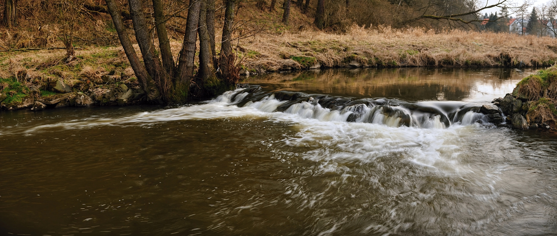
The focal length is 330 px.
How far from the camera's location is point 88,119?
761cm

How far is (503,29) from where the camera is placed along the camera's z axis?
59.2 meters

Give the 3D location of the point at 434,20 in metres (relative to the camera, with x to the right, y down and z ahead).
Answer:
(15.27, -9.60, 32.12)

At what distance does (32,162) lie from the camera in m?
4.76

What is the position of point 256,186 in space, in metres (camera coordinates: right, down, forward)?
(-0.27, 0.83, 3.95)

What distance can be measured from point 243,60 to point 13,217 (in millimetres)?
11547

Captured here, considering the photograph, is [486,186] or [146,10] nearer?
[486,186]

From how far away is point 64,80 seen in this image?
30.6 feet

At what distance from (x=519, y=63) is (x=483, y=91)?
10873 mm

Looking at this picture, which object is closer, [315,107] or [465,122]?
[465,122]

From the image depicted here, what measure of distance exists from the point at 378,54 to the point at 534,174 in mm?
14085

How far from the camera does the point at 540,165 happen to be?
4.59m

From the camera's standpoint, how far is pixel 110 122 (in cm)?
729

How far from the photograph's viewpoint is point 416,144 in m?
5.56

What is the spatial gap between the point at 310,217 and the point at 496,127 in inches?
201

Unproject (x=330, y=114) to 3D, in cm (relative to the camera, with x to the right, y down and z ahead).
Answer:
(118, -8, 751)

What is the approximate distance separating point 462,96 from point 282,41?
10793mm

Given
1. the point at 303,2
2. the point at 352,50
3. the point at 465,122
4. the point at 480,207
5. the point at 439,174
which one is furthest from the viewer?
the point at 303,2

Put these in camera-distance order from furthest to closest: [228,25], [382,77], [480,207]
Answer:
[382,77], [228,25], [480,207]

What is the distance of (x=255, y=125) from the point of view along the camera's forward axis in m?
6.98

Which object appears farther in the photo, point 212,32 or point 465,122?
point 212,32

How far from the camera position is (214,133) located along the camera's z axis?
6.32m

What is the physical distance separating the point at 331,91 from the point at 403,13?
905 inches
